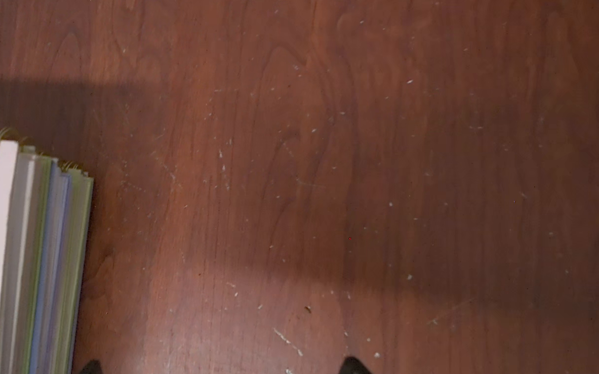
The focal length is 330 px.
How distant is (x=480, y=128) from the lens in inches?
7.89

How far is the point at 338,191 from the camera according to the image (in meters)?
0.195

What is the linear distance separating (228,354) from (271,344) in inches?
0.99

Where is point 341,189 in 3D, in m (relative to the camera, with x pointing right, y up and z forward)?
(0.021, -0.001, 0.195)

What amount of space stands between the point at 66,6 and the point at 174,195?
0.150m

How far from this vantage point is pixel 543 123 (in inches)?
7.93

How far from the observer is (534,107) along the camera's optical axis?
202 mm

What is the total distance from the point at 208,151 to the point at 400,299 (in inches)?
5.13

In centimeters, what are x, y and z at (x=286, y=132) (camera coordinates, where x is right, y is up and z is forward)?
(-1.0, 3.0, 19.8)

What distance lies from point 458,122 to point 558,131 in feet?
0.150

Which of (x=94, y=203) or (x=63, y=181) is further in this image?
(x=94, y=203)

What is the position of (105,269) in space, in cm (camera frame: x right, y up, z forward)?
(-12.1, -4.8, 18.6)

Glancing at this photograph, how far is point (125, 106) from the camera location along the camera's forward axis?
19.7cm

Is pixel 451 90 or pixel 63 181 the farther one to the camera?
pixel 451 90

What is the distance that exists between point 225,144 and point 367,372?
5.54 inches

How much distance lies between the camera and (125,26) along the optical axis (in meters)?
0.203

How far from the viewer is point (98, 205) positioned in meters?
0.190

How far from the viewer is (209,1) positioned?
20.6 centimetres

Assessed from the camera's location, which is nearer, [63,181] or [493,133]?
[63,181]

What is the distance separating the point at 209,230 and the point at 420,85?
0.141 m

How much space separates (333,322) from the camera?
18.7 cm
